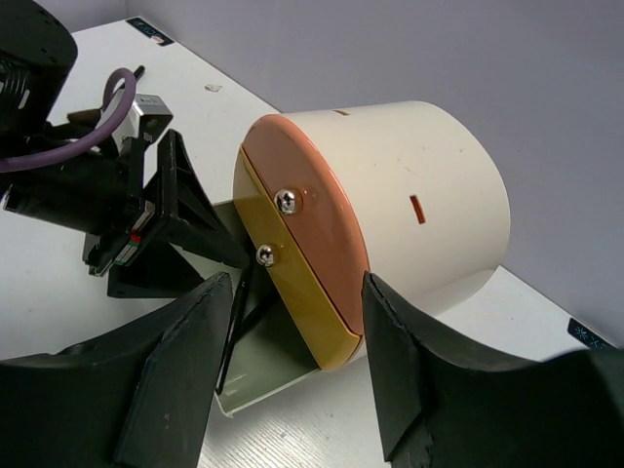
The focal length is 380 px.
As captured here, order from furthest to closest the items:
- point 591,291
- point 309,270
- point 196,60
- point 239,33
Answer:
point 196,60
point 239,33
point 591,291
point 309,270

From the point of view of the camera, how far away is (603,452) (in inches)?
1.28

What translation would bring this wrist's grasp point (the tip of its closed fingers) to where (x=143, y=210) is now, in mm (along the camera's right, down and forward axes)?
(-100, -35, 91)

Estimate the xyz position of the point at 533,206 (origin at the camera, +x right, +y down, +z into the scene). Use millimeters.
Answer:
(310, -47, 530)

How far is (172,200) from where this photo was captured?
0.250 metres

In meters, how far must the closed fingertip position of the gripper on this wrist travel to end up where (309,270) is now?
0.165

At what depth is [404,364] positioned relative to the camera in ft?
0.276

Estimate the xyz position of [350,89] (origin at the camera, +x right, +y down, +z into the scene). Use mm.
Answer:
(60, -238, 601)

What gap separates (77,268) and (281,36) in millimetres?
465

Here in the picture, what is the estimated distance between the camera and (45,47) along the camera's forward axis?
18.6 centimetres

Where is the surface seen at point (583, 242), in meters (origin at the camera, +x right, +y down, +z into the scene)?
(0.372, 0.003, 0.517)

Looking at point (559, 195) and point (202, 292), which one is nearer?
point (202, 292)

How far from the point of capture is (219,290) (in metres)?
0.132

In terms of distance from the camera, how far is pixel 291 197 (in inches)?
11.69

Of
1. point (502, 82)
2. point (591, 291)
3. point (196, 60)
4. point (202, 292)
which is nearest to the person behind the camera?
point (202, 292)

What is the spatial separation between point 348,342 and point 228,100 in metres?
0.551

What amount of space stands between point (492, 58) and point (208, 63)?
1.737 feet

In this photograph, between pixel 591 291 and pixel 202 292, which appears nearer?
pixel 202 292

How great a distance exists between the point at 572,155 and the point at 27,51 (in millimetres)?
541

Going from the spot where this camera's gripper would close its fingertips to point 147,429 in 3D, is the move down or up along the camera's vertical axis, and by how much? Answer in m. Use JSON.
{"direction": "down", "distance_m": 0.021}

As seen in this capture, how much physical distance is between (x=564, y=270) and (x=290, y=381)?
1.491 feet

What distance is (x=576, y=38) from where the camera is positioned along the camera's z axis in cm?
40.4

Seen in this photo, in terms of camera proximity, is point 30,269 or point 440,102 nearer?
point 30,269

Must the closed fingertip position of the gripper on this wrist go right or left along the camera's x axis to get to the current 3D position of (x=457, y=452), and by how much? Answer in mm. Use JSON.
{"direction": "right", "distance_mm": 30}

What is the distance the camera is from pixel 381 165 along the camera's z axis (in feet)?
0.946

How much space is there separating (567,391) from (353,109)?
33.4 cm

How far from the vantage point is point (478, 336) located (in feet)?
1.706
